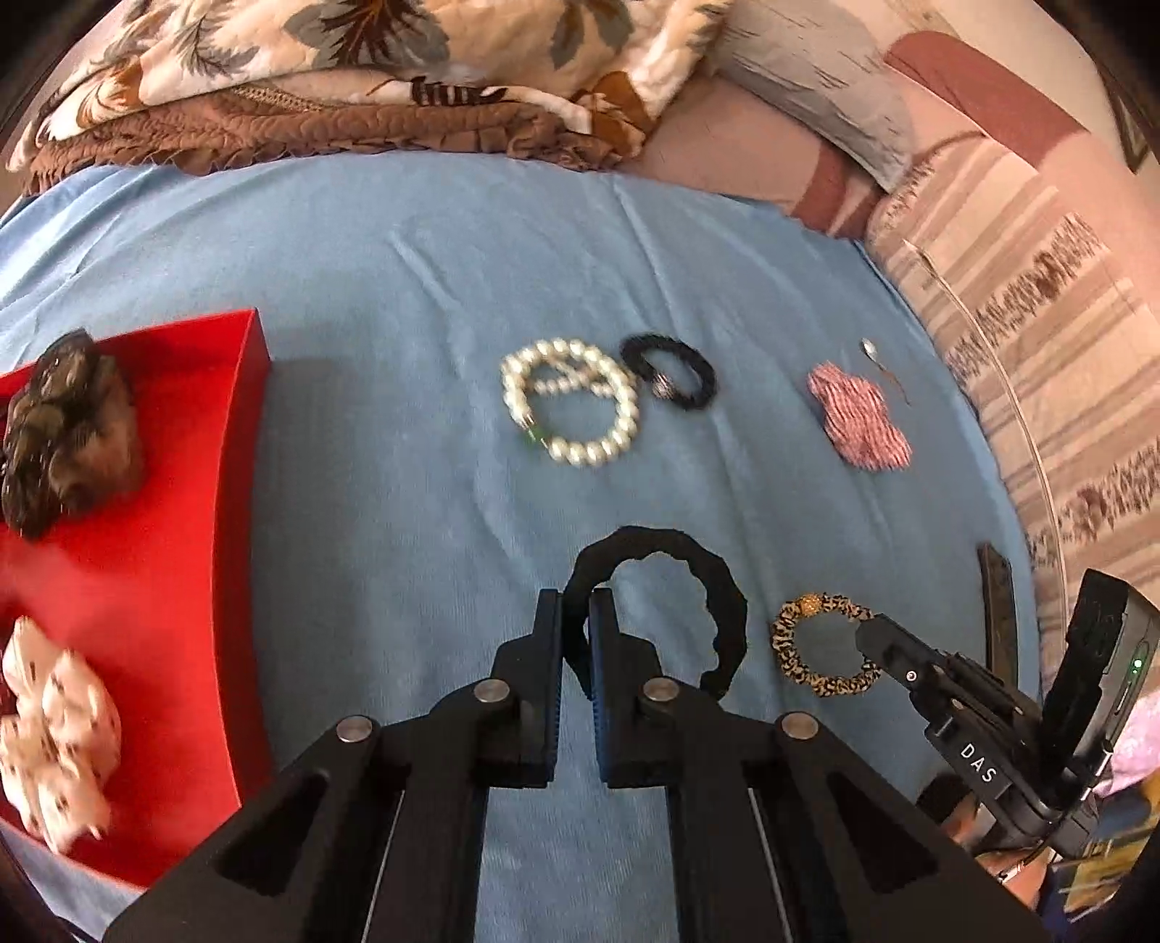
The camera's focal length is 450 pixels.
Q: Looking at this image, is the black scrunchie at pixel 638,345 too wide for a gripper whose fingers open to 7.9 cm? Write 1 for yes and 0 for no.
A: 0
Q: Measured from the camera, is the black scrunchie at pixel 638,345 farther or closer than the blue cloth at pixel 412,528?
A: farther
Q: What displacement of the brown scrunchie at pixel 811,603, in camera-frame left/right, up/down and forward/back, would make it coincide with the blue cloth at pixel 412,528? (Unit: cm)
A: 18.4 cm to the left, 4.1 cm up, 2.4 cm back
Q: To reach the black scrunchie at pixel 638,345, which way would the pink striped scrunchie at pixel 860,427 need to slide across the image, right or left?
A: left
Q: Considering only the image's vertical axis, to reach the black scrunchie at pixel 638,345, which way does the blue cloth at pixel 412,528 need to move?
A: up
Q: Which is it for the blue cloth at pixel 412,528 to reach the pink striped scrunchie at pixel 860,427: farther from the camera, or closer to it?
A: farther
